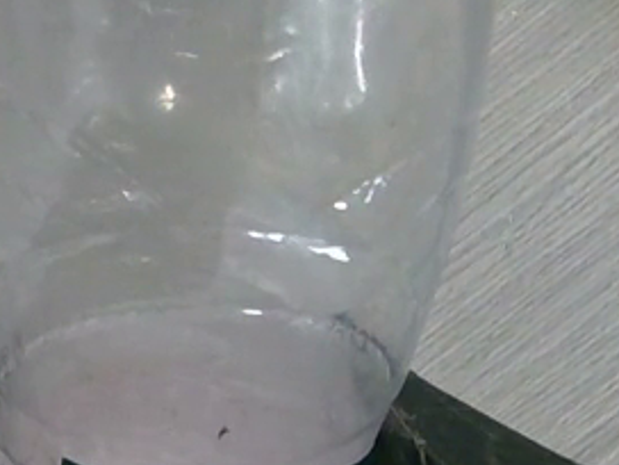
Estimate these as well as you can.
Q1. Give the depth of the surface at (x=492, y=425) relative to the camera. Report lengths in millimetres. Answer in JSON.
A1. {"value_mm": 98}

Q2. What distance separates the surface at (x=410, y=322) from the camera? Report lengths in millimetres. Answer in JSON.
A2. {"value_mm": 334}

Q3. distance from the surface at (x=410, y=322) to the surface at (x=572, y=176)? Report lengths in millimetres. Answer in JSON.
A3. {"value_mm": 78}

Q4. What's the distance from my viewpoint to the surface at (x=476, y=37)? Report lengths in millimetres. Answer in JSON.
A4. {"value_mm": 330}

